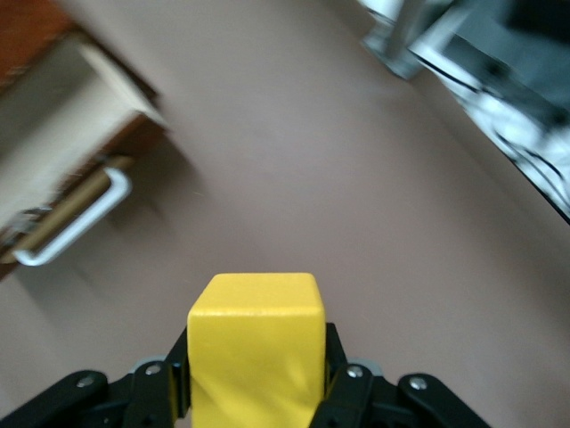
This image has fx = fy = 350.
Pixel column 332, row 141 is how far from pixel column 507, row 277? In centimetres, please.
36.2 cm.

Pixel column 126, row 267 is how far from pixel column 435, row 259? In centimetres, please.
52.1 cm.

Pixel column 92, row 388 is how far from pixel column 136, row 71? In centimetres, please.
61.0 cm.

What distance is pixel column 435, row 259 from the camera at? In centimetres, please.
56.4 cm.

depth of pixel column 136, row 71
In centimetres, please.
59.5 cm.

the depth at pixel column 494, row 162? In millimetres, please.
572 mm.

